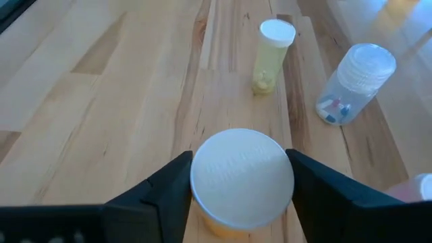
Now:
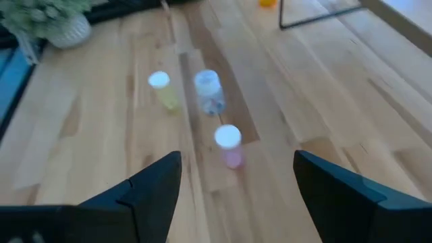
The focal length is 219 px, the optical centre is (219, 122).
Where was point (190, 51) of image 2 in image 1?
[297, 16]
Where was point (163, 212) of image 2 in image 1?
on the gripper
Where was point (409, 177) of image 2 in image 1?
out of view
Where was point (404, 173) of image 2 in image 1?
out of view
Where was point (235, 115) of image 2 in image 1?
[369, 136]
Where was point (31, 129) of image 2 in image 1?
[38, 43]
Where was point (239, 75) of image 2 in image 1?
hidden
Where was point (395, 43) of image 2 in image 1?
out of view
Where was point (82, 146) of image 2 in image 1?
[104, 97]
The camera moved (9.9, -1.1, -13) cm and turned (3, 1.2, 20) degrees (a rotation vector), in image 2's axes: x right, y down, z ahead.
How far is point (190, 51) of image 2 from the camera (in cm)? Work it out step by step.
In image 1: (297, 16)
Lens distortion: small
Corrected for the turn = (297, 16) rotated by (-3, -1.2, -20) degrees = (252, 11)
Shift in x = 252 - 190 = 62 px
Pixels from centre = 252 - 219 = 33 px
Depth = (focal length * move right - pixels from centre * move ahead) / shift = (219 * 9.9 - 33 * (-13)) / 62 = (2168.1 - (-429)) / 62 = 2597.1 / 62 = 41.9 cm
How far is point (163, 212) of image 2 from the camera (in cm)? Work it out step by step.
In image 1: it moves with the camera, so can't triangulate
Depth by eye ~ 8.0 cm
